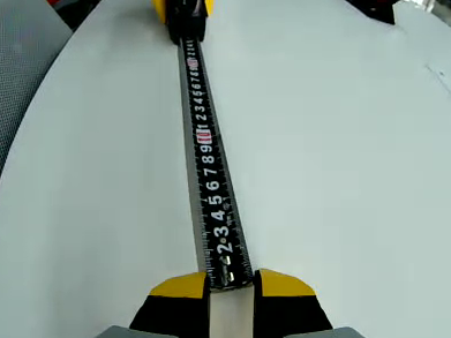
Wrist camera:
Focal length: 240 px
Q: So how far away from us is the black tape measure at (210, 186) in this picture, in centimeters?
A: 15.0 centimeters.
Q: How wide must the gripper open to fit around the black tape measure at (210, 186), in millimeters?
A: 25 millimeters.
